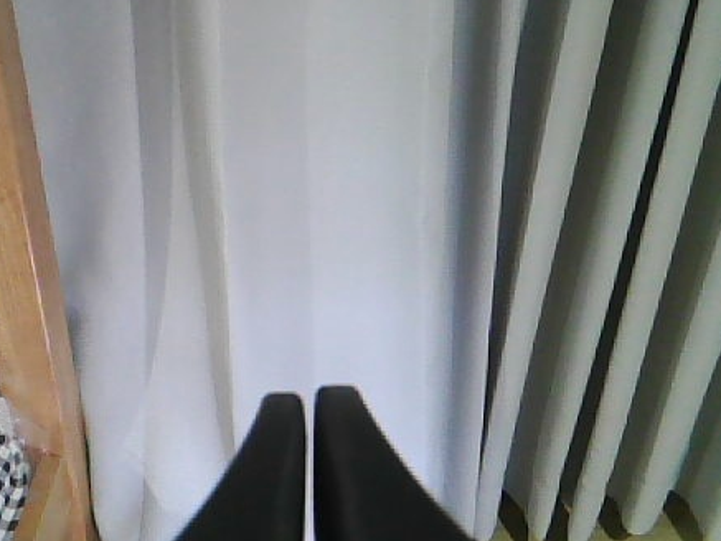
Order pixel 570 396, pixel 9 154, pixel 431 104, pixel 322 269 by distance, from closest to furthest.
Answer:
pixel 9 154
pixel 431 104
pixel 322 269
pixel 570 396

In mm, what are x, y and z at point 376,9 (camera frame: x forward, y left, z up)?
(766, -16, 247)

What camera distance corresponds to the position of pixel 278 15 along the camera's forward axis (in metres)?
0.753

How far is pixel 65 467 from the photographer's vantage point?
863 mm

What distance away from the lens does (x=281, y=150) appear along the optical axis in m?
0.806

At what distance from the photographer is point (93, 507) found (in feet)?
3.063

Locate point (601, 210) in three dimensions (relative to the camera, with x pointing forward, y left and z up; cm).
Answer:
(99.9, -28.7, 7.3)

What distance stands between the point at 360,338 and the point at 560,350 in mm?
341

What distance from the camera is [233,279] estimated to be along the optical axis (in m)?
0.815

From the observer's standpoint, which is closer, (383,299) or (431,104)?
(431,104)

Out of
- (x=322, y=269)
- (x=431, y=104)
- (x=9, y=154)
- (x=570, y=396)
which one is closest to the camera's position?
(x=9, y=154)

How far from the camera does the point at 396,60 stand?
0.786 m

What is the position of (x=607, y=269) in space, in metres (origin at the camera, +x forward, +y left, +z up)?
(1.031, -0.304, 0.002)

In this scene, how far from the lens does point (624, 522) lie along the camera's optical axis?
1299 millimetres

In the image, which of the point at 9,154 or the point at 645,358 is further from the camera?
the point at 645,358

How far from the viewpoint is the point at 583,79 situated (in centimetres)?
90.7

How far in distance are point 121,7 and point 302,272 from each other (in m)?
0.326

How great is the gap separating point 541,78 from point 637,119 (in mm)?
115

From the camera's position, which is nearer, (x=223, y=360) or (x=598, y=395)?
(x=223, y=360)

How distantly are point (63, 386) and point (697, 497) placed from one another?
974mm

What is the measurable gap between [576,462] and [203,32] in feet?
2.791

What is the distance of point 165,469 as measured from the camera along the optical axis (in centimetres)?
93.0

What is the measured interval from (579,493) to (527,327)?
0.313 m
